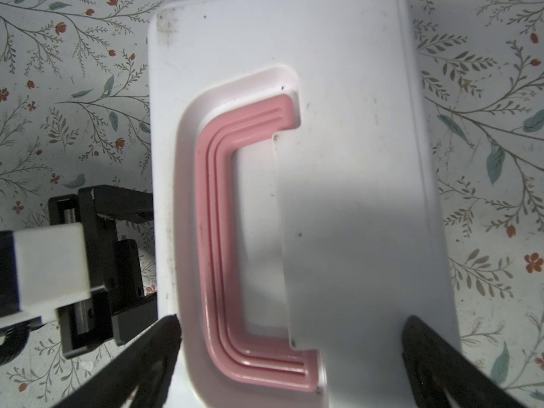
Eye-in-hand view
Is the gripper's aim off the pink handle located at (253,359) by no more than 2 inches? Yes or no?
yes
